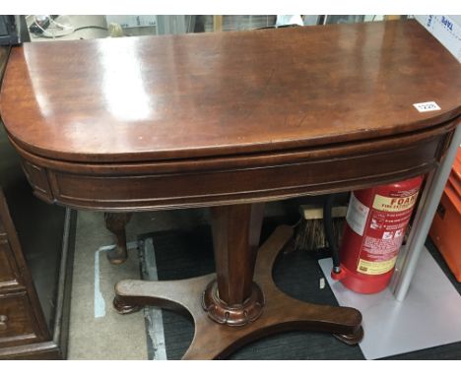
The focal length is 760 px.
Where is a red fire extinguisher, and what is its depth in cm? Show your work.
Position in the image: (374, 234)
Edge pixels: (352, 289), (400, 181)
Span in pixels = √((400 − 352)² + (289 − 181)²) = 118 px
True span ≈ 36.0 cm
Depth = focal length × true span ÷ span in pixels = 760 × 36.0 ÷ 118 = 231.9 cm
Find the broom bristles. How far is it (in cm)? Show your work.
Position in the image: (316, 234)
Edge pixels: (295, 240), (343, 225)
Span in pixels = √((343 − 295)² + (240 − 225)²) = 50 px
True span ≈ 17.3 cm
Depth = focal length × true span ÷ span in pixels = 760 × 17.3 ÷ 50 = 263.0 cm
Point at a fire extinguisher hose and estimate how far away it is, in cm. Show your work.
Position in the image: (330, 231)
Edge pixels: (327, 195), (336, 273)
Span in pixels = √((336 − 327)² + (273 − 195)²) = 79 px
True span ≈ 24.5 cm
Depth = focal length × true span ÷ span in pixels = 760 × 24.5 ÷ 79 = 235.7 cm
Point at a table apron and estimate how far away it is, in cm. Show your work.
Position in the image: (230, 180)
Edge pixels: (35, 192), (434, 165)
Span in pixels = √((434 − 35)² + (192 − 165)²) = 400 px
True span ≈ 90.7 cm
Depth = focal length × true span ÷ span in pixels = 760 × 90.7 ÷ 400 = 172.3 cm
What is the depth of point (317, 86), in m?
1.808
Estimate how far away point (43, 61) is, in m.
1.917
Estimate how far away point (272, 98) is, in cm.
176.7
